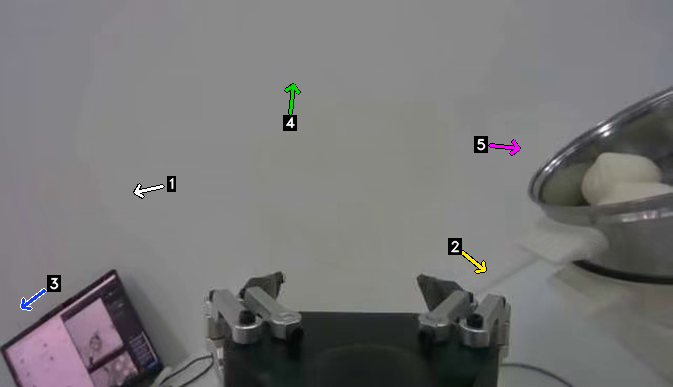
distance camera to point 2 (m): 0.680
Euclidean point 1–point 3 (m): 0.390
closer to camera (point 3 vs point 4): point 4
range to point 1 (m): 0.711
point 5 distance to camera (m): 0.641
